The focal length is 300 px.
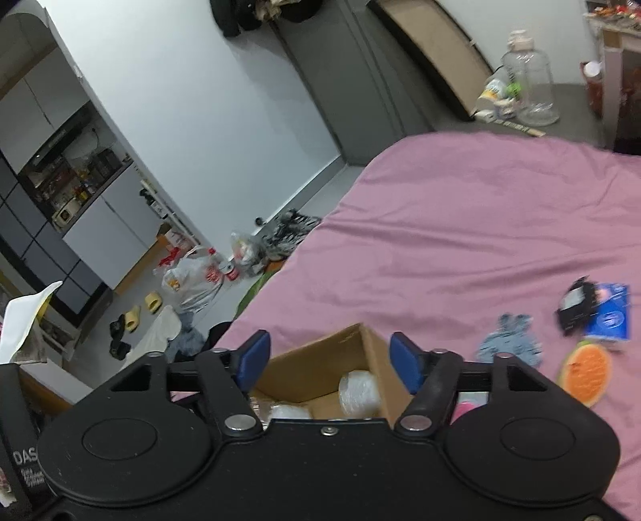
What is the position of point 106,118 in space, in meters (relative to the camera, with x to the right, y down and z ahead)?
(-0.943, -0.626, 0.891)

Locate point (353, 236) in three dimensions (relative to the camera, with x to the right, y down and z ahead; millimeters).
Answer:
(41, -48, 485)

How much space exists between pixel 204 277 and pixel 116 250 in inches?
50.40

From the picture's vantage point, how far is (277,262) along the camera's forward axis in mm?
1335

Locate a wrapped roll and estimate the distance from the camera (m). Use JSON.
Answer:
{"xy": [359, 391], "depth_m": 0.270}

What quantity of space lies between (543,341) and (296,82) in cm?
158.9

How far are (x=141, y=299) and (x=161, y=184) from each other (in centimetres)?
106.2

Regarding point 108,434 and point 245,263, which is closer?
point 108,434

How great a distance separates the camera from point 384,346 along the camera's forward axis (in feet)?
0.815

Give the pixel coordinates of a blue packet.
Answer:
(609,317)

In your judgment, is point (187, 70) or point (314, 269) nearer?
point (314, 269)

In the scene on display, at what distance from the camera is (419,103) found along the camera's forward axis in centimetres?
63.6

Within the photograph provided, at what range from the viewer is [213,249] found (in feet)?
4.163

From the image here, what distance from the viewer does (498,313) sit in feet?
0.910

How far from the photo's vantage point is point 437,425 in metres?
0.055

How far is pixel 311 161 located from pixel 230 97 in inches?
22.80

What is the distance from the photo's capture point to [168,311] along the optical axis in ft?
4.812

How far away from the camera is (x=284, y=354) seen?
270 mm

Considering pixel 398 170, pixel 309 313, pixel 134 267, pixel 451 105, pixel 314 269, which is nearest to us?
pixel 309 313
